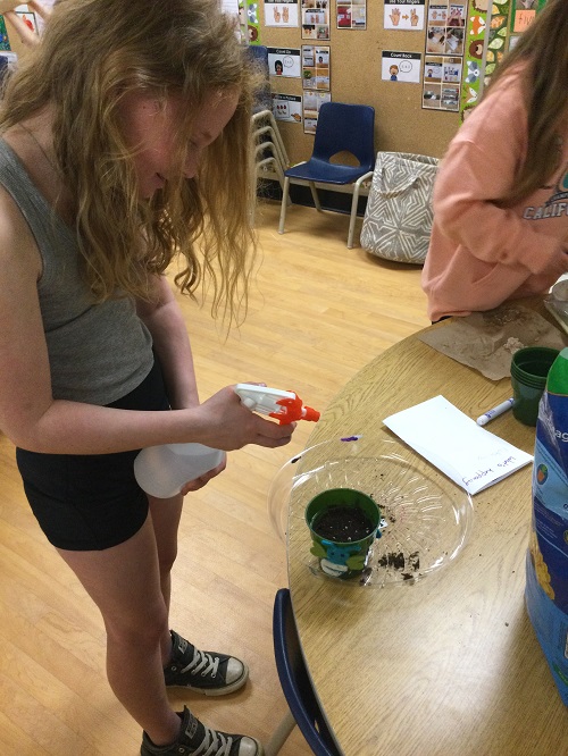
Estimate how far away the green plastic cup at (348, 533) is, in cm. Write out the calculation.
Opposite edges: (343, 487), (343, 579)
Real span across the line of sight ≈ 12.2 cm
Span in the image = 579 - 487 = 92 px
Focal length ≈ 630 px
Distance = focal length × real span / span in the image = 630 × 12.2 / 92 = 83.5 cm
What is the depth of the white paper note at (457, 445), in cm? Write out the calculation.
Opposite edges: (383, 420), (533, 459)
Real span across the line of sight ≈ 25.9 cm
Span in the image = √((533 - 383)² + (459 - 420)²) = 155 px
Distance = focal length × real span / span in the image = 630 × 25.9 / 155 = 105.3 cm
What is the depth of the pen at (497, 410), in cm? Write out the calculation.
Opposite edges: (476, 424), (514, 401)
Real span across the line of sight ≈ 7.8 cm
Span in the image = √((514 - 476)² + (424 - 401)²) = 44 px
Distance = focal length × real span / span in the image = 630 × 7.8 / 44 = 111.7 cm
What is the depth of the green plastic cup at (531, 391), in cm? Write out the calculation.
Opposite edges: (544, 347), (520, 423)
Real span across the line of sight ≈ 13.8 cm
Span in the image = √((544 - 520)² + (423 - 347)²) = 80 px
Distance = focal length × real span / span in the image = 630 × 13.8 / 80 = 108.7 cm
